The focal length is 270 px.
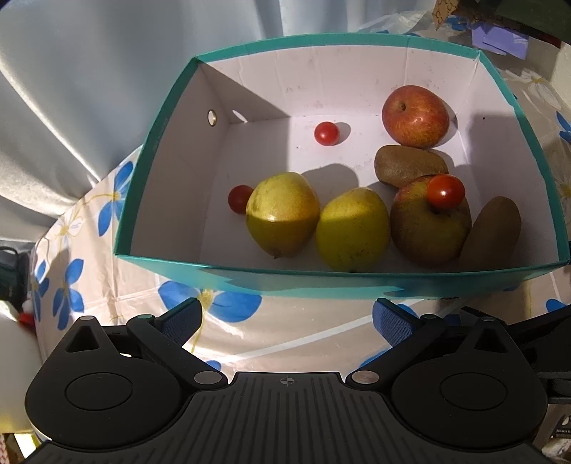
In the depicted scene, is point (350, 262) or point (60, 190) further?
point (60, 190)

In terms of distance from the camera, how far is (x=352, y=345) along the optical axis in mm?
200

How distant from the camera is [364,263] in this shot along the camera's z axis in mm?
176

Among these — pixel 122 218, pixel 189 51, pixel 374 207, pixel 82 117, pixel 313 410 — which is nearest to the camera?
pixel 313 410

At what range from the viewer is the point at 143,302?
24.8 cm

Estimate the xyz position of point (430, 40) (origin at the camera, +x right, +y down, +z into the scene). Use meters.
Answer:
(0.131, -0.176, 0.165)

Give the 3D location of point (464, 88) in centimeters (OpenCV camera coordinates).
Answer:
(18.8, -15.5, 20.1)

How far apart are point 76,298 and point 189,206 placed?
8.77 inches

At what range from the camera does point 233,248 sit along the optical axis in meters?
0.248

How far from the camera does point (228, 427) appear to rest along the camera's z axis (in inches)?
1.73

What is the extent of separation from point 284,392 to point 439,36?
54.7cm

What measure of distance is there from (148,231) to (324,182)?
0.166m

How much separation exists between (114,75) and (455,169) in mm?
403

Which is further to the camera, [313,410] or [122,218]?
[122,218]

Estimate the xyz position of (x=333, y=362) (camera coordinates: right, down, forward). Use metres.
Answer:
(0.039, 0.103, 0.198)

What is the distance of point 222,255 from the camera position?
0.248 meters

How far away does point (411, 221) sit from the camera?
0.171 metres

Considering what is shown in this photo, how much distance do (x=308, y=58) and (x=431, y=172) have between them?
0.153m

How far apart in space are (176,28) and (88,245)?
305 mm

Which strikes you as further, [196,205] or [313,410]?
[196,205]

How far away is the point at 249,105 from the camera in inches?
10.85

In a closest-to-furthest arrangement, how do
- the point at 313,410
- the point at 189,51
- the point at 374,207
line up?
the point at 313,410, the point at 374,207, the point at 189,51

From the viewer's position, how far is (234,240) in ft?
0.822
